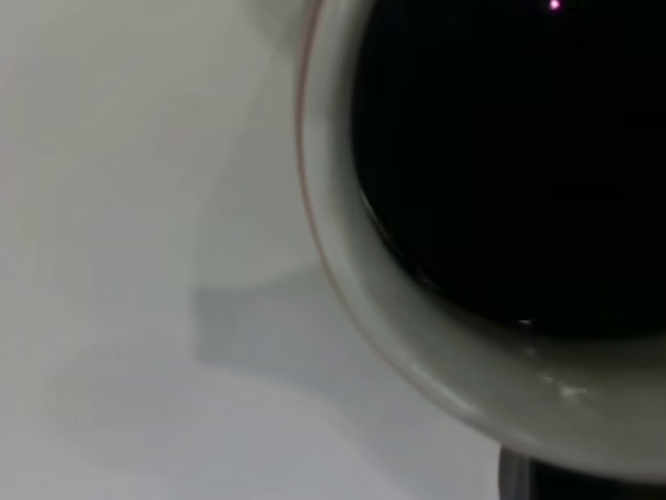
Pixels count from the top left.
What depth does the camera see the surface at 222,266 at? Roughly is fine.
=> Approximately 18cm.
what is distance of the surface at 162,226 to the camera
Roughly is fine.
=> Estimated at 18cm.
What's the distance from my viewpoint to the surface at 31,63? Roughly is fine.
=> Looks like 17cm.
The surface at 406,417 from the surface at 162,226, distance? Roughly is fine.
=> Roughly 8cm.
